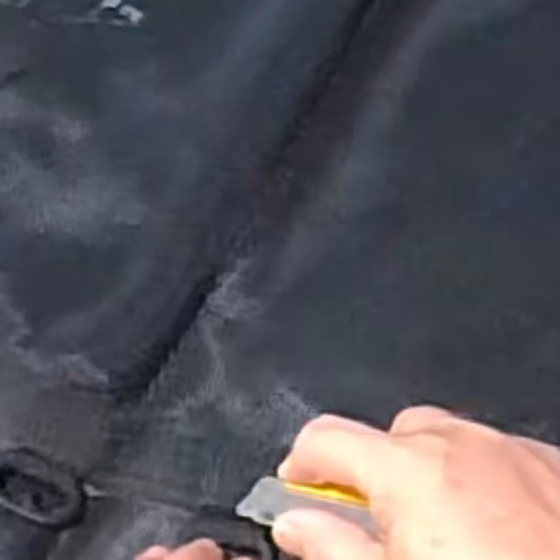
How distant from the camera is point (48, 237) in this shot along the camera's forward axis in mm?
588

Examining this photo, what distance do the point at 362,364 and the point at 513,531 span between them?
169mm

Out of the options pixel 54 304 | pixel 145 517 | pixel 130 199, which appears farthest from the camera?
pixel 130 199

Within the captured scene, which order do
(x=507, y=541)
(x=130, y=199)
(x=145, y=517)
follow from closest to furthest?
(x=507, y=541) < (x=145, y=517) < (x=130, y=199)

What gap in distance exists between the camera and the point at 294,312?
1.873 feet

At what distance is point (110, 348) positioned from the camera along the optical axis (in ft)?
1.77

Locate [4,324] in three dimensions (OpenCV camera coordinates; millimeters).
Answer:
(-130, 21, 544)

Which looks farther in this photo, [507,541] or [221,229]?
[221,229]

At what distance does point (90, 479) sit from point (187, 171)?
0.664 ft

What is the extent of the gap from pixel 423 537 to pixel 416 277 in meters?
0.22

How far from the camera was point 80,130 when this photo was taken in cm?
65.0

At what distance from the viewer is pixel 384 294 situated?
23.10 inches

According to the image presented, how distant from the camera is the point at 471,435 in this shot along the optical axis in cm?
42.2

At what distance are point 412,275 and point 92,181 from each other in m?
0.18

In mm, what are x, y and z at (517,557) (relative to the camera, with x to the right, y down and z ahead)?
(75, 88, 384)

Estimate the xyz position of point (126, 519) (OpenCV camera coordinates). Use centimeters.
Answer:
(-6.4, 9.9, 48.5)

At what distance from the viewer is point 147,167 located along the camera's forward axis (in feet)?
2.08

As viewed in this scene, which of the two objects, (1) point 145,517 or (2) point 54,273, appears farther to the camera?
(2) point 54,273

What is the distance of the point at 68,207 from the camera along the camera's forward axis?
0.60 metres

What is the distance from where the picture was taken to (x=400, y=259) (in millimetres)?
604

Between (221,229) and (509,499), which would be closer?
(509,499)

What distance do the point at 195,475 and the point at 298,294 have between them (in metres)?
0.12

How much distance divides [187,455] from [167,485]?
0.02m
